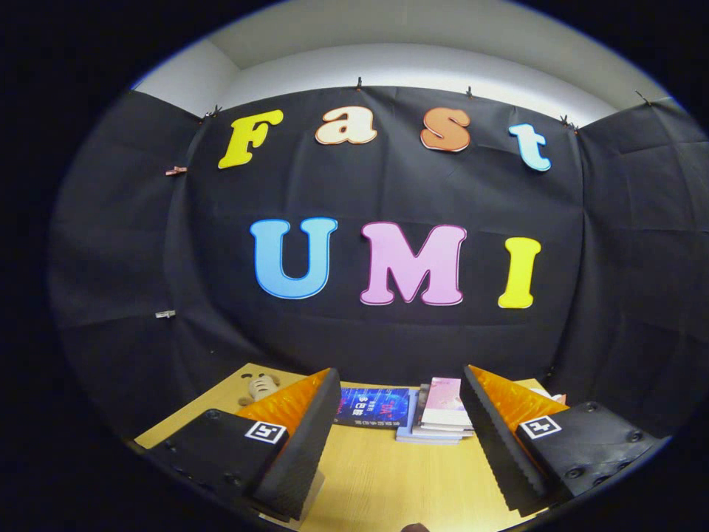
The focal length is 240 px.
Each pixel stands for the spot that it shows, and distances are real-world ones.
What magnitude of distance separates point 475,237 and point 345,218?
0.465m

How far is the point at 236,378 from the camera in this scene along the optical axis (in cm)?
75.0

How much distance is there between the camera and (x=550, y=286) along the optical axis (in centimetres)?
70.7

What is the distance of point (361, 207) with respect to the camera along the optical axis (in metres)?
0.831

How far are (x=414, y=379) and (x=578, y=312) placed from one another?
75.2cm

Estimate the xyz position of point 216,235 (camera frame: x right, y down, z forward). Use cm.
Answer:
(-61.3, -15.6, 93.7)

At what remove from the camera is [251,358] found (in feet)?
3.111

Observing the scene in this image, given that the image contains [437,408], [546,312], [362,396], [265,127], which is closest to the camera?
[437,408]

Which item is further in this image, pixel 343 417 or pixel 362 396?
pixel 362 396

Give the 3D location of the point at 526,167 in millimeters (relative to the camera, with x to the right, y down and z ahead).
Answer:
(637, -457, 687)

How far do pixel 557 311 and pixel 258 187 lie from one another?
1356mm

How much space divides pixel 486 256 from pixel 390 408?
0.642m

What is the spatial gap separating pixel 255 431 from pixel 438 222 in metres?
0.824

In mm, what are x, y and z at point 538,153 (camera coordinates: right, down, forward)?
(700, -546, 663)

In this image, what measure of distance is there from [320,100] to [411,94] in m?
0.417

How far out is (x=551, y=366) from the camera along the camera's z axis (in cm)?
70.7

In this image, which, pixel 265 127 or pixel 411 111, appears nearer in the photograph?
pixel 411 111

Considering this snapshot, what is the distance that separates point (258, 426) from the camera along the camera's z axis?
0.225 ft

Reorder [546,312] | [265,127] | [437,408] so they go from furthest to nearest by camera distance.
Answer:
1. [265,127]
2. [546,312]
3. [437,408]

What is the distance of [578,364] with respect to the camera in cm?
58.9

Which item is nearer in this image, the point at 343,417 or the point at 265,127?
the point at 343,417

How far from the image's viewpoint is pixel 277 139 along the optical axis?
0.898m

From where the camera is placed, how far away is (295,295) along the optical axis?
868 mm
